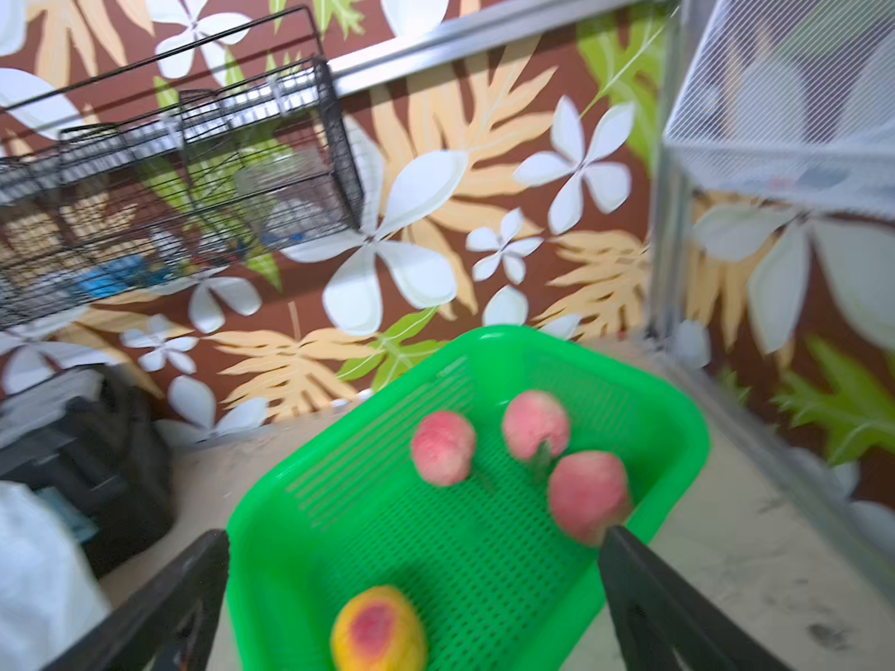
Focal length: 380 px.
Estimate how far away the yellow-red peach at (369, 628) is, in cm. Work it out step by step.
Actual size ≈ 6.6 cm
Opposite edges: (333, 628), (423, 628)
Size in the image = 423 − 333 = 90 px
Depth = focal length × actual size / size in the image = 380 × 6.6 / 90 = 27.9 cm
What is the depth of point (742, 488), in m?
0.341
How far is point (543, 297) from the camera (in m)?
0.548
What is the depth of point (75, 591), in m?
0.339
